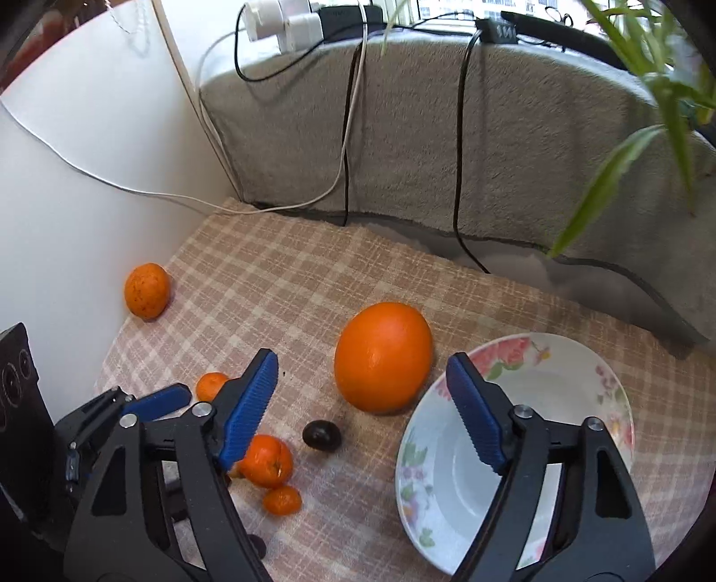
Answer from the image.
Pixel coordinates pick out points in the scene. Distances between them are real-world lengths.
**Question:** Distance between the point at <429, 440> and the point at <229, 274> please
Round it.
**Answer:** About 27 cm

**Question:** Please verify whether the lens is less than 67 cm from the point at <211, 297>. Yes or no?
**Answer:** Yes

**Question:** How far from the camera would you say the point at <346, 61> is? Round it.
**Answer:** About 16 cm

